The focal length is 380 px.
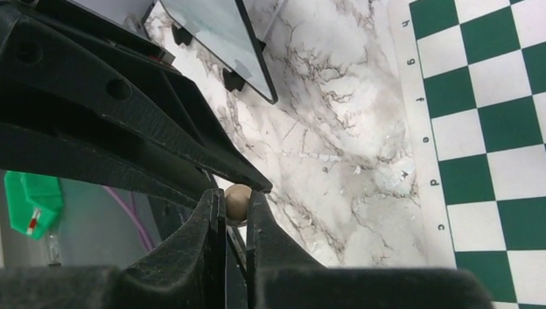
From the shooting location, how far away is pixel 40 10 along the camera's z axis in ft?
0.480

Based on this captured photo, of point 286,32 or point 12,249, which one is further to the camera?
point 12,249

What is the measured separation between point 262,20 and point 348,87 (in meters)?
0.163

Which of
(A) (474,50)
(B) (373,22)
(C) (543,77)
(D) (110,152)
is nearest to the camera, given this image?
(D) (110,152)

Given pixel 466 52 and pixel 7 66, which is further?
pixel 466 52

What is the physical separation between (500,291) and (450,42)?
20.3 cm

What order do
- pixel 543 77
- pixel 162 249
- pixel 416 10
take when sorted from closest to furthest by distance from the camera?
pixel 162 249, pixel 543 77, pixel 416 10

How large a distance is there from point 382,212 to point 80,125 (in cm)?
27.9

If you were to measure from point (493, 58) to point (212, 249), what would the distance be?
30.4 centimetres

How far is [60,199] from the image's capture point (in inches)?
33.69

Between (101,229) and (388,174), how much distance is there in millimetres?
582

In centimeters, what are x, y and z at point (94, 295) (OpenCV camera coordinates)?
(-1.5, 1.2, 3.2)

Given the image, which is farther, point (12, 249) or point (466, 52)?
point (12, 249)

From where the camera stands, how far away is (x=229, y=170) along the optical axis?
169mm

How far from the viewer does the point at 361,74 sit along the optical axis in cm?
38.3

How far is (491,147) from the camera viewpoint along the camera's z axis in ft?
0.995

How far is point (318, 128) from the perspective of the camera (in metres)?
0.412

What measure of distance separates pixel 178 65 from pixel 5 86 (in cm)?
48.5

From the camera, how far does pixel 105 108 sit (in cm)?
14.5

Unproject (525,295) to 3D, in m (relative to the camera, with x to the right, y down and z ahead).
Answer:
(0.181, 0.101, 0.281)

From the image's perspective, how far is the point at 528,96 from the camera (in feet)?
0.951

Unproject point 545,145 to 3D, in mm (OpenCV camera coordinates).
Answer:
(195, -6, 280)

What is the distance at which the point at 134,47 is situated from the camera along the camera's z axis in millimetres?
188
